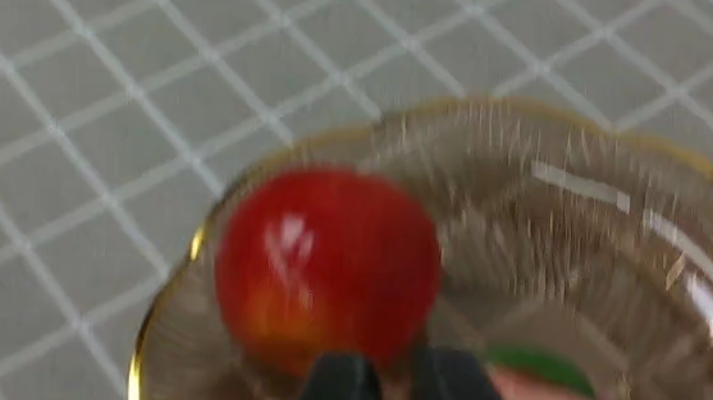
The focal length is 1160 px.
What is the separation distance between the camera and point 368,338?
0.355m

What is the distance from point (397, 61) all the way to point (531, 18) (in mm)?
68

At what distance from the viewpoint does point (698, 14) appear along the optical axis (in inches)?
20.50

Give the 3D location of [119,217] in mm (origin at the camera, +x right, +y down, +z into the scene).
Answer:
(-91, 7, 445)

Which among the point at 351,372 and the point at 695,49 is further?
the point at 695,49

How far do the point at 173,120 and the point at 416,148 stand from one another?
0.101 metres

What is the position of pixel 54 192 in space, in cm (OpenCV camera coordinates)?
(-11.7, -0.3, 44.9)

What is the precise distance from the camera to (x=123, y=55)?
49.1cm

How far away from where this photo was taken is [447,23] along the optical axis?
0.514 m

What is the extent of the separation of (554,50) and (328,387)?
1.376 feet

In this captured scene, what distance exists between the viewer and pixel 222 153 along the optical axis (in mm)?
466

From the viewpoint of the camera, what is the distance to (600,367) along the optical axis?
0.423m

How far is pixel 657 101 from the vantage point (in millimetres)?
497

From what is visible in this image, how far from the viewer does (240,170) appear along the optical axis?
461 mm

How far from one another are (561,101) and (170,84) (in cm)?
16.5

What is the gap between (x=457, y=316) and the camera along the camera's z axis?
0.428 m

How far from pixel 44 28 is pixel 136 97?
5.7 centimetres

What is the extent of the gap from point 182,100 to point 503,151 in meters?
0.135

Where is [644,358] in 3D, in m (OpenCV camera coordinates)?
(0.103, 0.056, 0.422)
